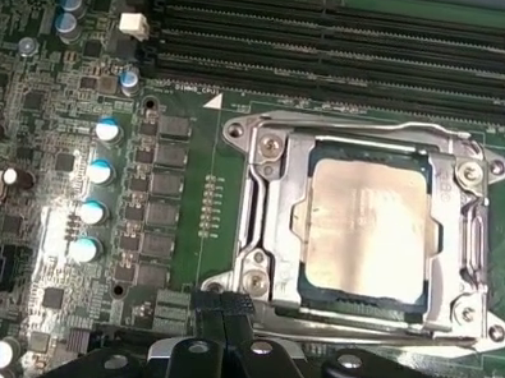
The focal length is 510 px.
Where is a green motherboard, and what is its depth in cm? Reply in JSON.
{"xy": [47, 95], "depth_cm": 19.0}
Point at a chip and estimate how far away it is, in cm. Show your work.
Pixel: (168, 184)
Edge pixels: (150, 184), (182, 184)
Size in the image = 182 - 150 = 32 px
Actual size: about 1.1 cm
Distance from the camera = focal length * actual size / size in the image = 510 * 1.1 / 32 = 17.5 cm
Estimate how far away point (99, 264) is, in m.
0.175
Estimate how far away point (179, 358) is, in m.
0.105
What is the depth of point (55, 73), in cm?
19.2
